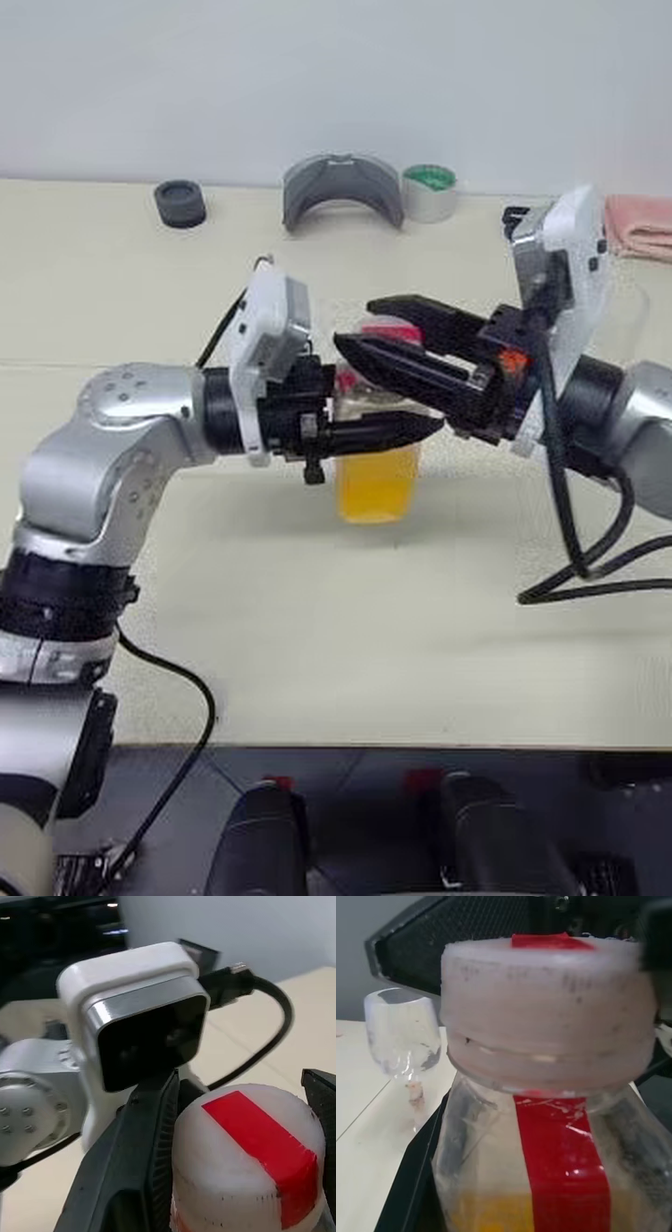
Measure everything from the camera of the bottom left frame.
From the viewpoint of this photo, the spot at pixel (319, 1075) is 0.09m away.
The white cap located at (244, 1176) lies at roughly 0.08m from the camera.
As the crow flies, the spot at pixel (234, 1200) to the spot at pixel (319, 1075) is 0.04m.
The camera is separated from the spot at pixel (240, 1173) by 0.08m.
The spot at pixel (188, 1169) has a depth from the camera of 0.08m.
